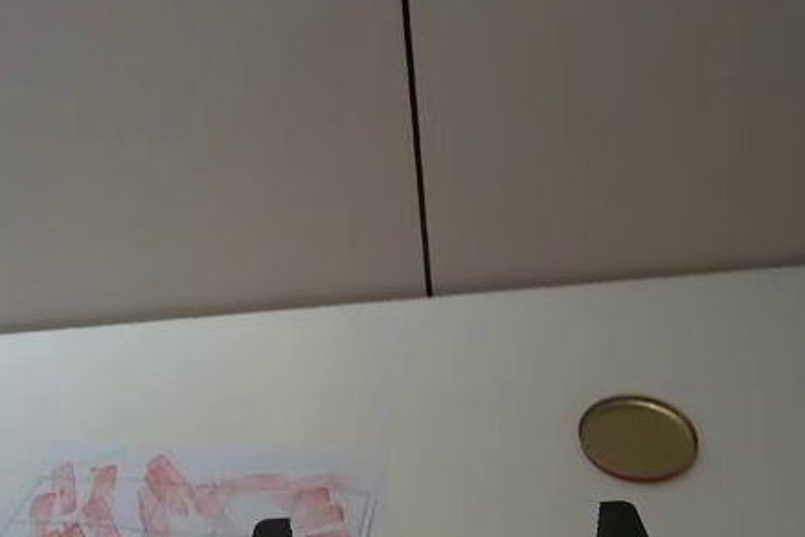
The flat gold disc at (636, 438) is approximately 6.5 centimetres in width.
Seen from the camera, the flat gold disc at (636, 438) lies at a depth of 40.4 centimetres.
